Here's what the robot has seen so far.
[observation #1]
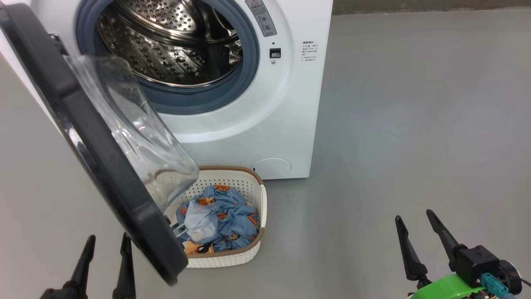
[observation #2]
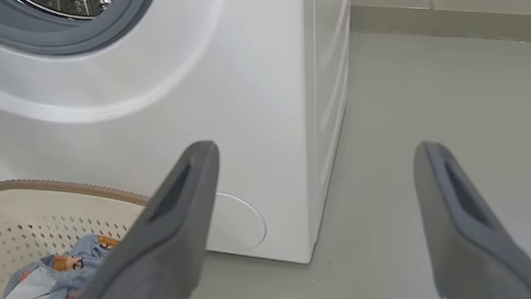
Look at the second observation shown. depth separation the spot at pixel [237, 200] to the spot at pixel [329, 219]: 0.13 meters
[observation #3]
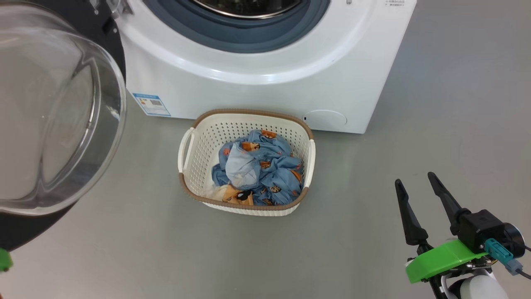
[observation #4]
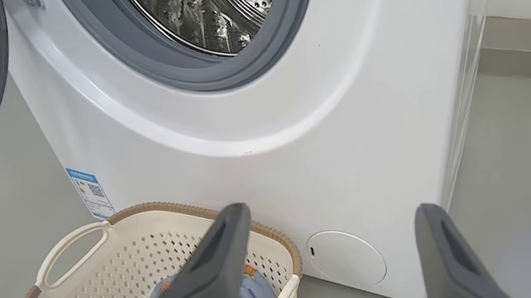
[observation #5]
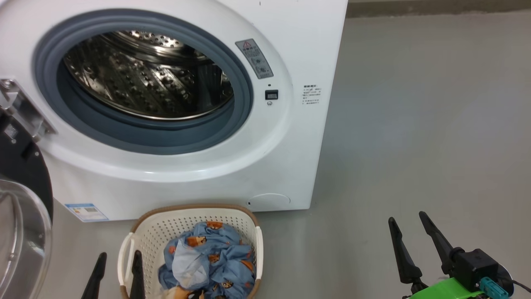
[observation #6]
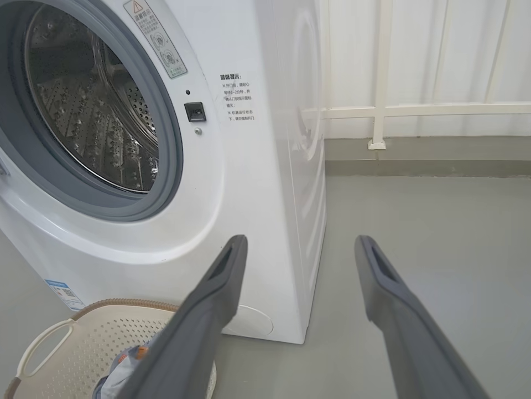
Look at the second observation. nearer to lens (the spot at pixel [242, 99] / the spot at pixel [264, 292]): The spot at pixel [242, 99]
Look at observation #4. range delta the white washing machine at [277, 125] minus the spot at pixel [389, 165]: 0.06 meters
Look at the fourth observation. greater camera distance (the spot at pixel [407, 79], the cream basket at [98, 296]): The cream basket at [98, 296]
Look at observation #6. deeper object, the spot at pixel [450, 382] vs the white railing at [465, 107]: The white railing at [465, 107]
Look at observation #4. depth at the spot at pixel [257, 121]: 0.46 meters
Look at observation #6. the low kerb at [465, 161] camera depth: 0.91 meters
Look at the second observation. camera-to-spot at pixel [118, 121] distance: 0.55 meters
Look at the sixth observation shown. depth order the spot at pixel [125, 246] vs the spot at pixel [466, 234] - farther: The spot at pixel [466, 234]
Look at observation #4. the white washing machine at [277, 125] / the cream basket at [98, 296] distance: 0.32 meters
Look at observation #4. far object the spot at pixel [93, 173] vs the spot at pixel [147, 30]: The spot at pixel [93, 173]
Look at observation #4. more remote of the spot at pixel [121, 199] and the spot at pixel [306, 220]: The spot at pixel [121, 199]
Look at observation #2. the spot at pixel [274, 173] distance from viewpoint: 0.54 meters
